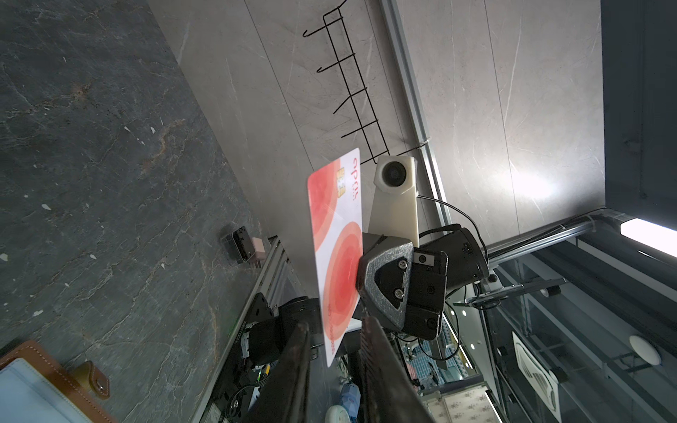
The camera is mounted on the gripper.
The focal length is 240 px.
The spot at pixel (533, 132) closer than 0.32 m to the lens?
No.
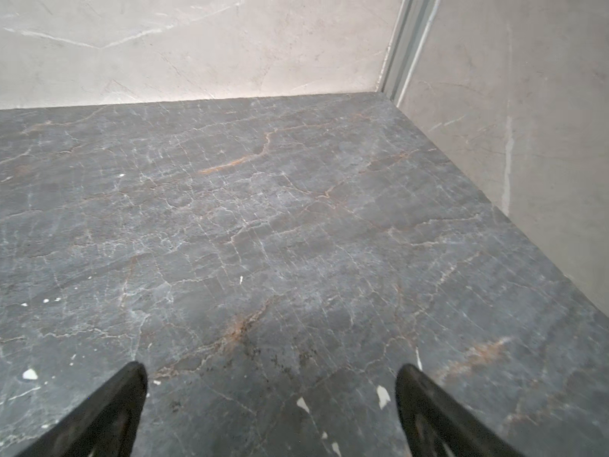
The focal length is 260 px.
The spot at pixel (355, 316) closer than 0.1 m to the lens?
No.
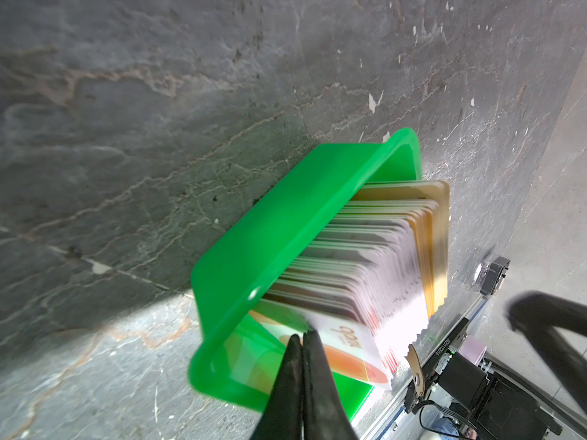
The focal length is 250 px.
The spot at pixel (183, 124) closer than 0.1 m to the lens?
Yes.
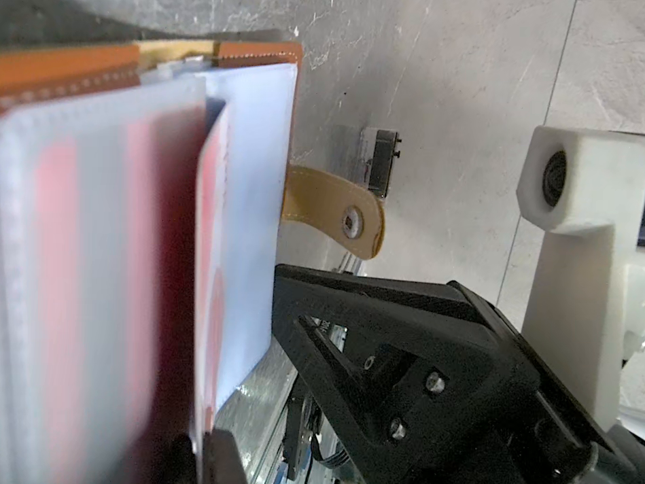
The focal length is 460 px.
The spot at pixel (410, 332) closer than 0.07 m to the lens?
No.
